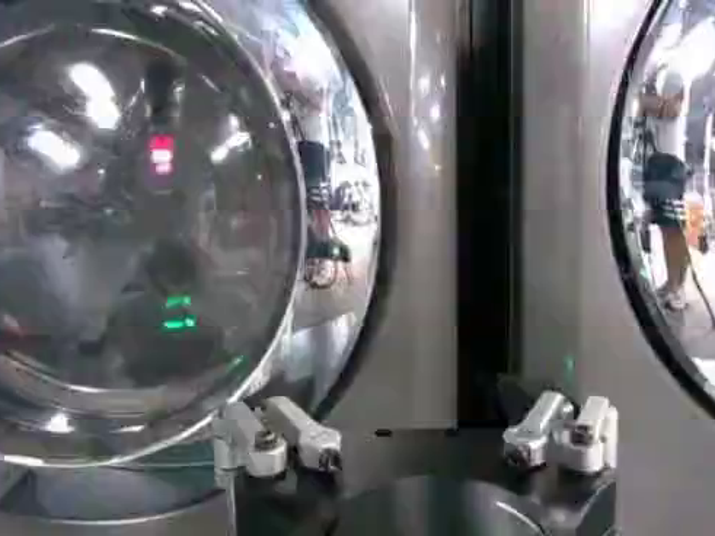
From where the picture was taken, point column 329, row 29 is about 42.7 cm away.
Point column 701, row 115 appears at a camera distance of 41.4 cm.
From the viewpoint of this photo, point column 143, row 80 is 45.9 cm away.
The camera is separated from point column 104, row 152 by 47.3 cm.
